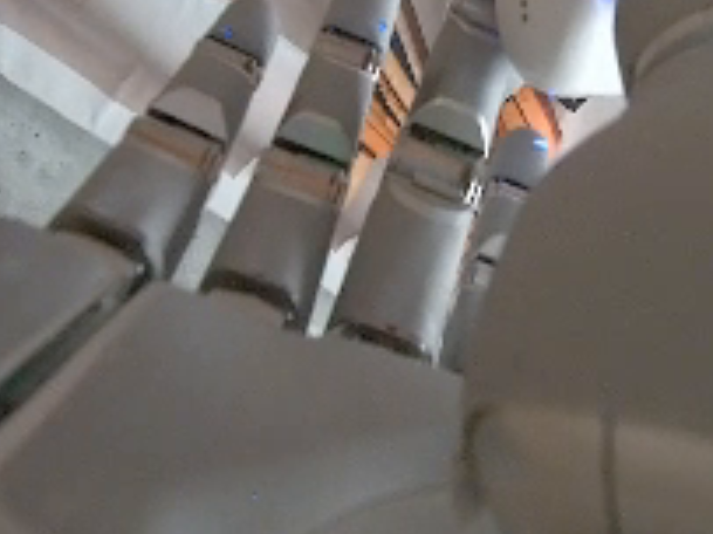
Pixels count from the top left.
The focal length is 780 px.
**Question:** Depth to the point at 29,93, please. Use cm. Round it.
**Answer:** That's 78 cm.

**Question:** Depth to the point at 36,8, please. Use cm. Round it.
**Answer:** That's 70 cm.

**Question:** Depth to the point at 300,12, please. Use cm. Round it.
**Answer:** That's 69 cm.

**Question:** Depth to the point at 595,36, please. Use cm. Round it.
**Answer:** That's 13 cm.

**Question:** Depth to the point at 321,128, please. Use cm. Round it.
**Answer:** That's 14 cm.

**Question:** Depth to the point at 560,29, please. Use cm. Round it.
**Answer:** That's 13 cm.

